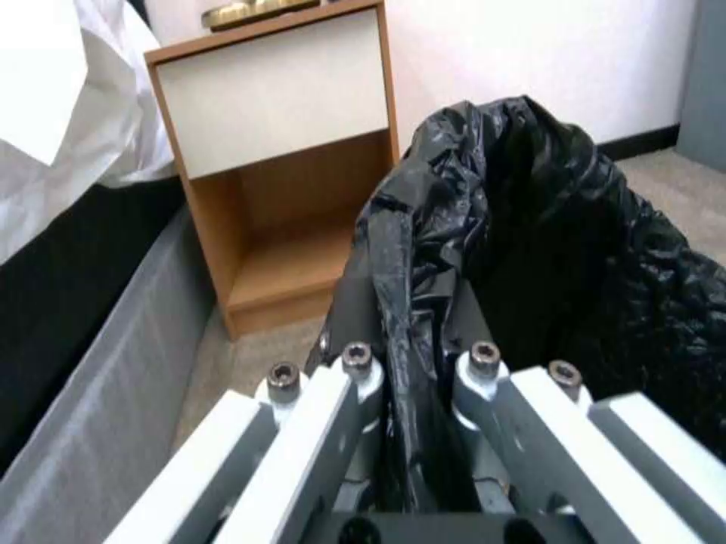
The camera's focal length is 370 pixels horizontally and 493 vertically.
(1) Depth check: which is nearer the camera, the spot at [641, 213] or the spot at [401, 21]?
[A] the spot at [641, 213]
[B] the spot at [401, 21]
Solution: A
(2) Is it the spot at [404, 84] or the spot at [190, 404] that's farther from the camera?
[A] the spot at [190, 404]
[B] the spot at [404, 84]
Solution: B
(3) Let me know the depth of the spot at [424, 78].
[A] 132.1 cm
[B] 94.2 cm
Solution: B
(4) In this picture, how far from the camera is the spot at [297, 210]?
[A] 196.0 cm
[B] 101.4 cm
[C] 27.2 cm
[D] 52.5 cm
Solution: B
